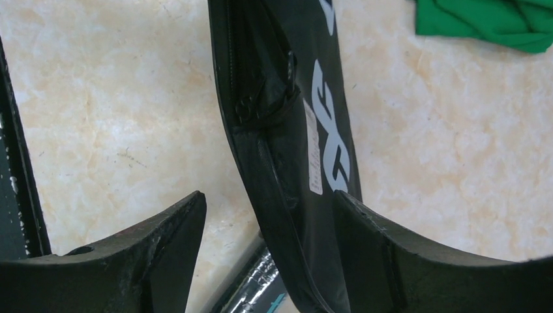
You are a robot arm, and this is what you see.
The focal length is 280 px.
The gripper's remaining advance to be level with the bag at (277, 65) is 3.4 cm.
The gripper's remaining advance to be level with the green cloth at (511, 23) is 26.8 cm.
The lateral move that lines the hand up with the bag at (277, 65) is 0.4 cm to the right.
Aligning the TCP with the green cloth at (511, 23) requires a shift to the right.
